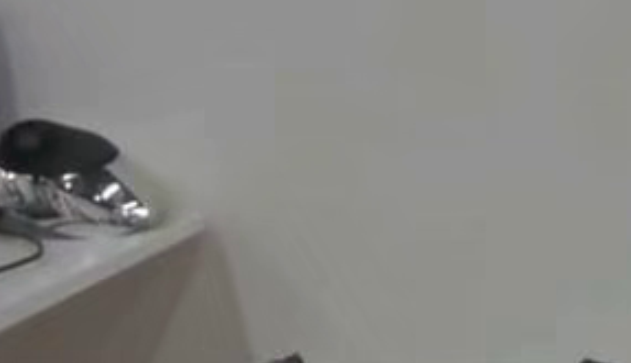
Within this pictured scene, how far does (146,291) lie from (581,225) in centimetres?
49.3

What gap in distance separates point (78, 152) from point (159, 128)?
9.1 centimetres

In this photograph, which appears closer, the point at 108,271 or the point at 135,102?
the point at 108,271

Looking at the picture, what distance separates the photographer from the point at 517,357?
72.1 centimetres

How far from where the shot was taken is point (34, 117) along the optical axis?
2.909 feet

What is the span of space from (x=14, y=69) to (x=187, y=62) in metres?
0.223

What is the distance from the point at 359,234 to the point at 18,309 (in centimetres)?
33.4

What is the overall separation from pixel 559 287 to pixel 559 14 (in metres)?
0.266

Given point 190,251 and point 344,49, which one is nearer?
point 344,49

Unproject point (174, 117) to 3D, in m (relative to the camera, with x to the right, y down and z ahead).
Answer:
(-0.150, -0.069, 0.822)

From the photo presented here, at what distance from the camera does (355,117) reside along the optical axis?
74.8 centimetres

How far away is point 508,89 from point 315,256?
27.0 cm

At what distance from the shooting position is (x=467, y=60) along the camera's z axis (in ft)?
2.295

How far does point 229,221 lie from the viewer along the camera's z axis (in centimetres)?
81.4

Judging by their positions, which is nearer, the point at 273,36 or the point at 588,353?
the point at 588,353

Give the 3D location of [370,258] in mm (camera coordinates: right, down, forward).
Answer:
(60, 81, 762)

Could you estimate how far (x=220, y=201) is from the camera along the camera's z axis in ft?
2.672

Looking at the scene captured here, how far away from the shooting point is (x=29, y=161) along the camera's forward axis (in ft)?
2.552

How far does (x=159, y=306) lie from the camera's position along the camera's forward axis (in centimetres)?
86.1

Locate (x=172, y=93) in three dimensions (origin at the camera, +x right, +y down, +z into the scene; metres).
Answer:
(-0.152, -0.095, 0.819)

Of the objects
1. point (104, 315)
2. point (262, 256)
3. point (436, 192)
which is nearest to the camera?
point (436, 192)

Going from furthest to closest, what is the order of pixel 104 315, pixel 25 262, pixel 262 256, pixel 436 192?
pixel 104 315
pixel 262 256
pixel 436 192
pixel 25 262

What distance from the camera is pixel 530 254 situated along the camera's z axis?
702 mm
